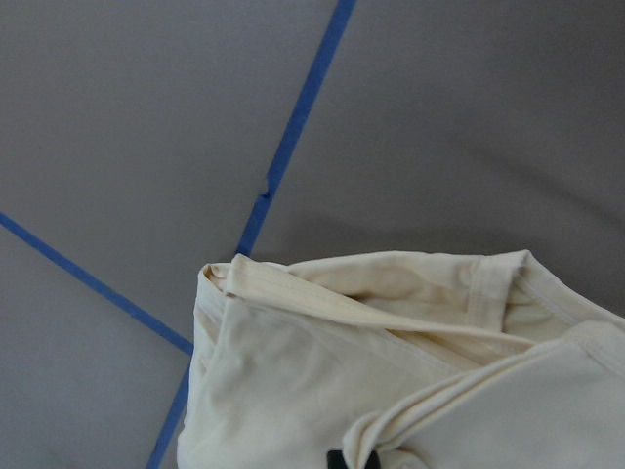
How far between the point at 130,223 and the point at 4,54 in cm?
16.8

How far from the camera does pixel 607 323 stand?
20.8cm

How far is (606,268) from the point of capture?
222mm

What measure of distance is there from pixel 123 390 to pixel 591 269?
0.326 metres

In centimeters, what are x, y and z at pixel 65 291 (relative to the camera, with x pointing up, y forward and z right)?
(-4.6, 35.7, -19.6)

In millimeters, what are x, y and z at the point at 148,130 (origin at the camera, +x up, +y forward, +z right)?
(69, 304, -111)

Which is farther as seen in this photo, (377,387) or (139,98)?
(139,98)

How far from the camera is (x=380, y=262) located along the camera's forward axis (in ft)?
0.801

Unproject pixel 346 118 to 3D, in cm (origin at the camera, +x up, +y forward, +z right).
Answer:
(6.5, 25.7, 1.8)

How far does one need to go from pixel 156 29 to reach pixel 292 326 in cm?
20.8

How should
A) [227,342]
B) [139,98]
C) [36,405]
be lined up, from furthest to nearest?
[36,405] > [139,98] > [227,342]

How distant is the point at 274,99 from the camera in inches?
10.62

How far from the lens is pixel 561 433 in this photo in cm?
20.8

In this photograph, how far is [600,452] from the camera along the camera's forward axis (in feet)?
0.678

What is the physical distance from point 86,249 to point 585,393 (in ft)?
1.087

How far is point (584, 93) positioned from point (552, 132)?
0.022 meters

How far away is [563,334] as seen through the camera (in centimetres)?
22.4

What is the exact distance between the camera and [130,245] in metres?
0.325

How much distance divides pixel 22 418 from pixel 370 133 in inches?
15.55

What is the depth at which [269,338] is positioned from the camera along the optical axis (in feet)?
0.874

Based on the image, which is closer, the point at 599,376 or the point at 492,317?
the point at 599,376

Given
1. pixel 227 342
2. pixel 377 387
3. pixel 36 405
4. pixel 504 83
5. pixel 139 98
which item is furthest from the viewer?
pixel 36 405

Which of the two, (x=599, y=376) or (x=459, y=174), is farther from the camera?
(x=459, y=174)
